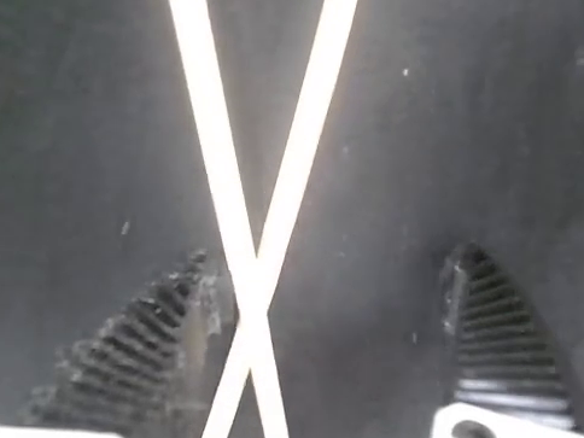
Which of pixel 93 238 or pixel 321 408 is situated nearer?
pixel 93 238

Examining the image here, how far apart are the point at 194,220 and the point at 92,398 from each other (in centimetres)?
4.5

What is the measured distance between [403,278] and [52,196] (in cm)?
8.1

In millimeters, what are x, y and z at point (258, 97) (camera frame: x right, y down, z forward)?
(-7, -25, 109)

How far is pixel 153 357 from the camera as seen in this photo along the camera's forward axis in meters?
0.094

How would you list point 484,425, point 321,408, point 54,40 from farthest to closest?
point 321,408
point 54,40
point 484,425

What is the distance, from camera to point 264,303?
0.430 ft

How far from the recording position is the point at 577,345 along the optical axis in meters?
0.141

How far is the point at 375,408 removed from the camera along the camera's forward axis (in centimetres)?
14.9

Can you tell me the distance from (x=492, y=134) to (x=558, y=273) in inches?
1.54

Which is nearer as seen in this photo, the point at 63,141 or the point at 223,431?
the point at 63,141

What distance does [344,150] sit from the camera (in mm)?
115

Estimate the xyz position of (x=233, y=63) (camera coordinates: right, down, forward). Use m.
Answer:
(-0.011, -0.030, 0.105)

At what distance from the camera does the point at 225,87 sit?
0.352 ft

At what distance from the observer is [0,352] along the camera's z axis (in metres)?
0.134

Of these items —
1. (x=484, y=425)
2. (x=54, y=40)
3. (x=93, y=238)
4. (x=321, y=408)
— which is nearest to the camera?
(x=484, y=425)

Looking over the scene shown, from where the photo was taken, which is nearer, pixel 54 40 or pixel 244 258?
pixel 54 40

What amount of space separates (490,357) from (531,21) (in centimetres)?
6.3

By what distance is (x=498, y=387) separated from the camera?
0.089 meters

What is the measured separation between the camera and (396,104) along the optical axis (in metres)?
0.111

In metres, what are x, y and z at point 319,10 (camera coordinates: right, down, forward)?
(0.005, -0.039, 0.102)

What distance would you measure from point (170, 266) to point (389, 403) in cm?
6.9
